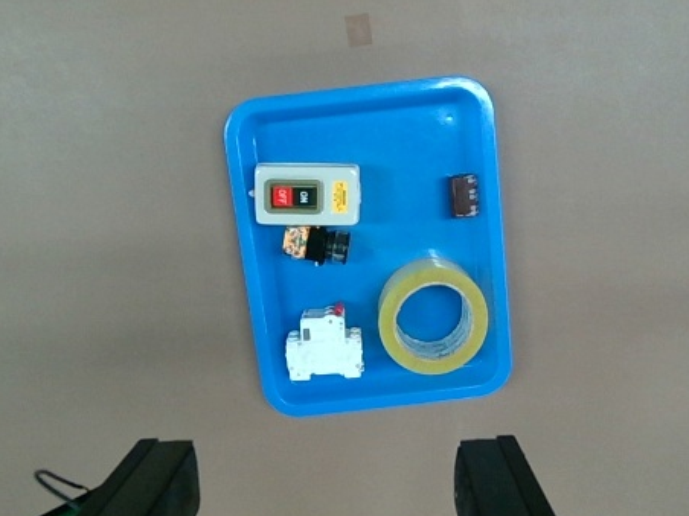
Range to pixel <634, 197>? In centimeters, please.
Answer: about 60.8 centimeters
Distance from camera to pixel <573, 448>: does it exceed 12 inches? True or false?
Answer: true
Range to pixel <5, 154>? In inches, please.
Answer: about 24.2 inches
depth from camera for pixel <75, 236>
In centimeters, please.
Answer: about 63.0 centimeters
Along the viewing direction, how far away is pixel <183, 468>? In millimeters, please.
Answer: about 188 millimeters
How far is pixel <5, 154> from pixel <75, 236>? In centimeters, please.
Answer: about 10.8 centimeters
